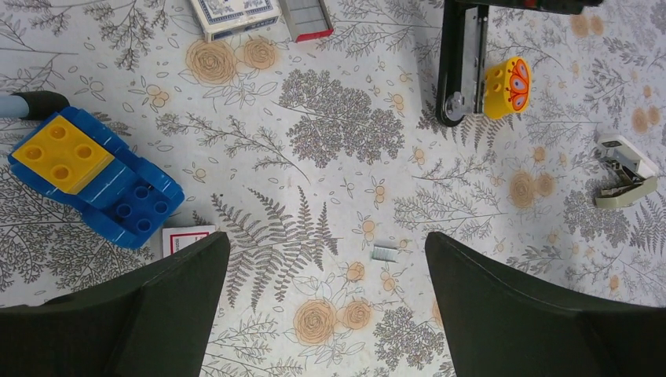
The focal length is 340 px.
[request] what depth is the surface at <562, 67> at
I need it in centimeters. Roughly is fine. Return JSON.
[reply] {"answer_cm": 45}
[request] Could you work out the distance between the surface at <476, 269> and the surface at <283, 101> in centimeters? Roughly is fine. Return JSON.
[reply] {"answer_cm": 24}
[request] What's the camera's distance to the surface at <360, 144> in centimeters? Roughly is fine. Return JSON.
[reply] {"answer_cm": 32}
